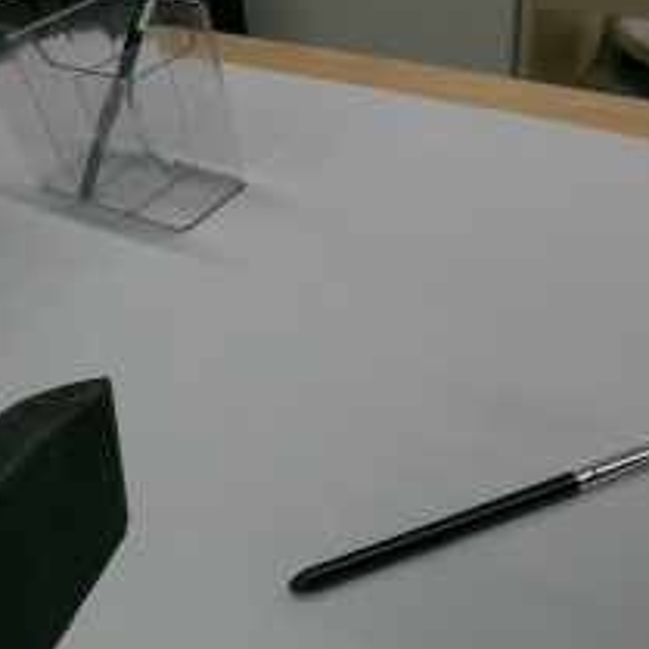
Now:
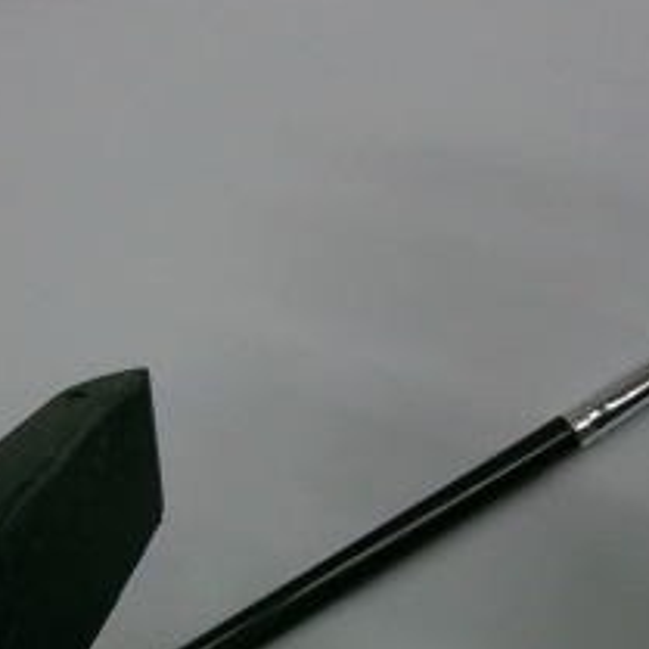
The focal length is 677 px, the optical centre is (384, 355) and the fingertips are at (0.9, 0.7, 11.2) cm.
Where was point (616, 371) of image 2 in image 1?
[606, 452]
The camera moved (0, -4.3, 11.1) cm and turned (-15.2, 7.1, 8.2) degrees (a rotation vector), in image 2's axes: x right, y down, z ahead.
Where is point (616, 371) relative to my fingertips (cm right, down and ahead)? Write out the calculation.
In image 1: (606, 452)
Lens distortion: small
Without the rotation = (606, 452) rotated by (15.2, -7.1, -8.2) degrees = (515, 246)
Parallax in y = 246 - 371 = -125 px
Pixels from centre = 246 - 355 = -109 px
Depth = (focal length * move down - pixels from centre * move ahead) / parallax = (677 * (-4.3) - (-109) * 11.1) / (-125) = (-2911.1 - (-1209.9)) / (-125) = -1701.2 / (-125) = 13.6 cm
Right of the camera = (x - centre x) * depth / focal length = (616 - 384) * 13.6 / 677 = 4.7 cm
Down from the camera = (y - centre y) * depth / focal length = (371 - 355) * 13.6 / 677 = 0.3 cm
From the fingertips = (right, down, depth) - fingertips = (4.7, 0.3, 13.6) - (0.9, 0.7, 11.2) = (3.8, -0.4, 2.4) cm
Between the fingers? no
